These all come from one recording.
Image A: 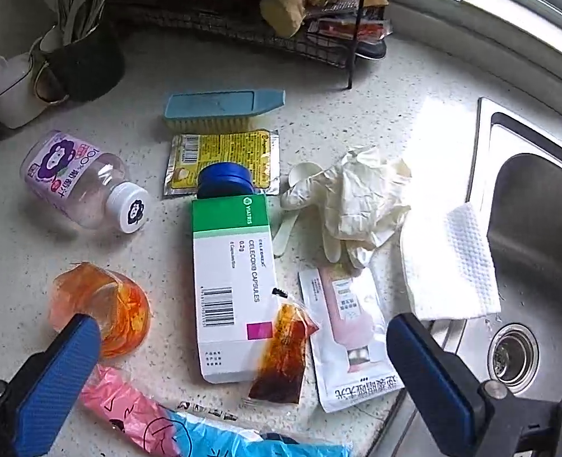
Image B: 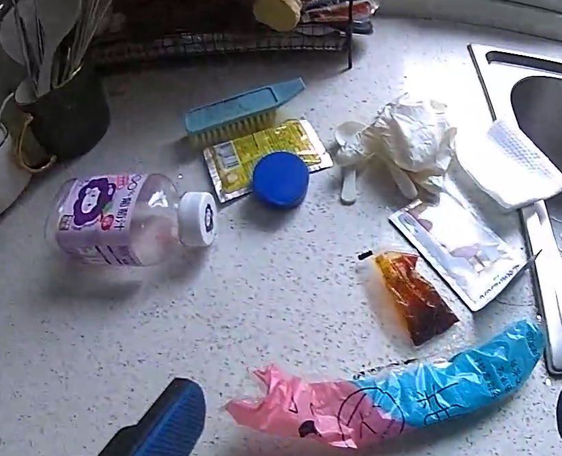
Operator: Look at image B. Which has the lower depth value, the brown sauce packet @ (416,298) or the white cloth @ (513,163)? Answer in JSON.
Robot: {"estimate": "brown sauce packet"}
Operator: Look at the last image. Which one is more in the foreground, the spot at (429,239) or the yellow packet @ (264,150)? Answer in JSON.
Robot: {"estimate": "spot at (429,239)"}
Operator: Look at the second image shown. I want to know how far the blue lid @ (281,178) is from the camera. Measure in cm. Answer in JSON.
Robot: {"estimate_cm": 31.4}
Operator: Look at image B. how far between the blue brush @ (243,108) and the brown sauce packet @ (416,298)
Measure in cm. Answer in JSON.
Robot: {"estimate_cm": 22.6}
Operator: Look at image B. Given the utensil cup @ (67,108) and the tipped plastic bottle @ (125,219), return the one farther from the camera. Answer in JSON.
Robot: {"estimate": "utensil cup"}
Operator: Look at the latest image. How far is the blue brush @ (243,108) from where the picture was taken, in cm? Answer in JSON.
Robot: {"estimate_cm": 36.6}
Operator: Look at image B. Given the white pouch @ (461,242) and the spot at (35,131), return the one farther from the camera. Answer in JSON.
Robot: {"estimate": "spot at (35,131)"}
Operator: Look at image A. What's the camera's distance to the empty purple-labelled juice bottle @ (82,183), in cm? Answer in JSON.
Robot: {"estimate_cm": 23.3}
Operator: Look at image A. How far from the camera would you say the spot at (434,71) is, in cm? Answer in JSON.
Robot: {"estimate_cm": 34.9}
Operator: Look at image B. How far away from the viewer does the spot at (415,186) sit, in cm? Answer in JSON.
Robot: {"estimate_cm": 31.7}
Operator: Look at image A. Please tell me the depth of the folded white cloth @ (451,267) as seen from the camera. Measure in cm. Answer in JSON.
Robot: {"estimate_cm": 23.2}
